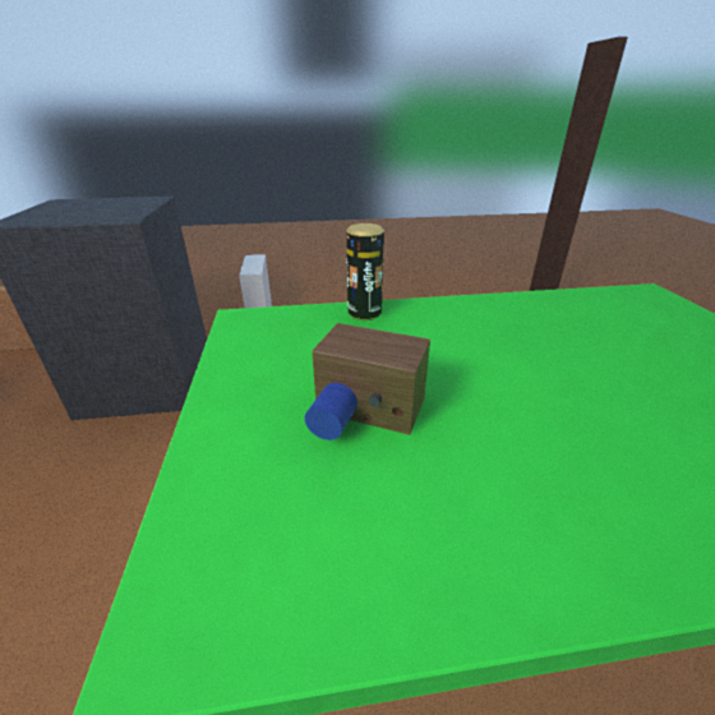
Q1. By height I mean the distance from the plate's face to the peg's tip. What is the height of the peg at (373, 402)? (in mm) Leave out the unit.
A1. 8

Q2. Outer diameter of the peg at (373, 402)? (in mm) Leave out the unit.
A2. 12

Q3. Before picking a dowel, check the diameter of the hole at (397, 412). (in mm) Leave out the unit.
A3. 12

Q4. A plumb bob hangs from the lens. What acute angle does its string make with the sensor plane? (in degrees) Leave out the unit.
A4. 32

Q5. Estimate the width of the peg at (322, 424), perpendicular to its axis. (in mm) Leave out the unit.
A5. 38

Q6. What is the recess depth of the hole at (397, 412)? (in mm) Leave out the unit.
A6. 6

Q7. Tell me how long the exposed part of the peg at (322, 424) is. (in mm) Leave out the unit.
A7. 41

